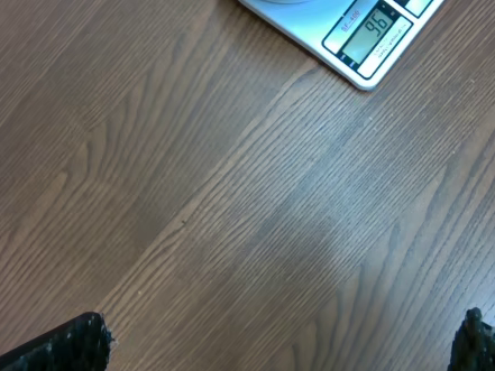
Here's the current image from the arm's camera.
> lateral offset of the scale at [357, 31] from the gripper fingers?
6.6 centimeters right
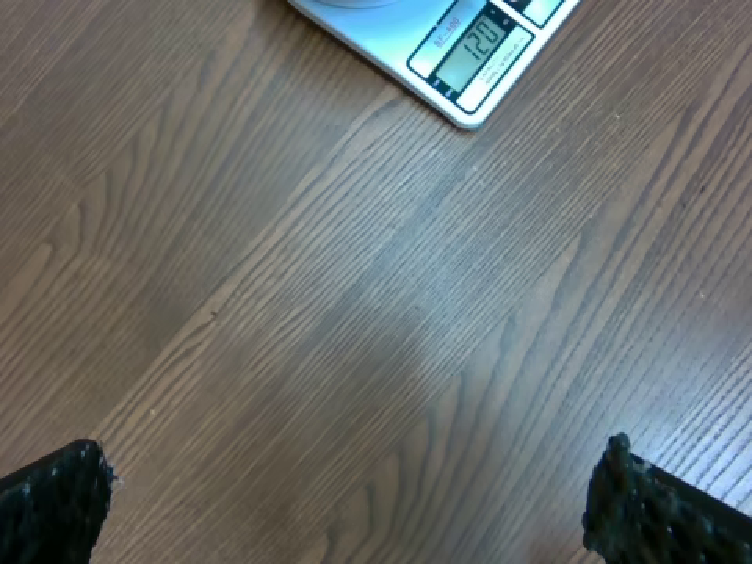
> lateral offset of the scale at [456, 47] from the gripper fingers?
6.8 centimeters right
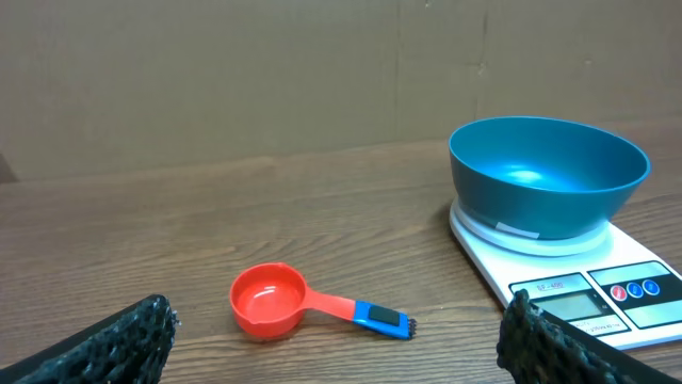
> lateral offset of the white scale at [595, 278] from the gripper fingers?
21.4 centimeters right
